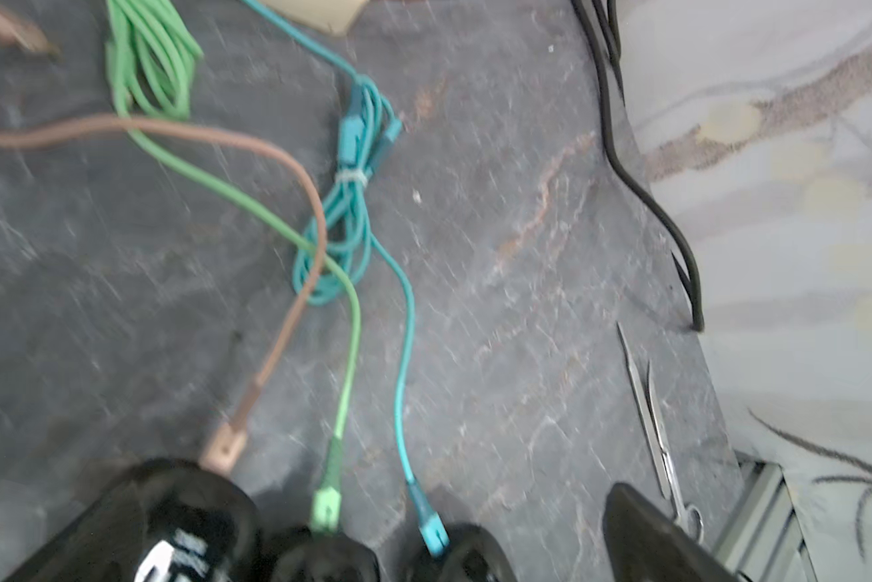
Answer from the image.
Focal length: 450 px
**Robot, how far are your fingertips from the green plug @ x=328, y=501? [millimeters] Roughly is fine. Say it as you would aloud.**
eighty-nine millimetres

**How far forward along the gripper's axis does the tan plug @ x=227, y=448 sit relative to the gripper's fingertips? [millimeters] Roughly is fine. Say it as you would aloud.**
forty-eight millimetres

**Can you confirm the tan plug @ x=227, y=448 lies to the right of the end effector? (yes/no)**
no

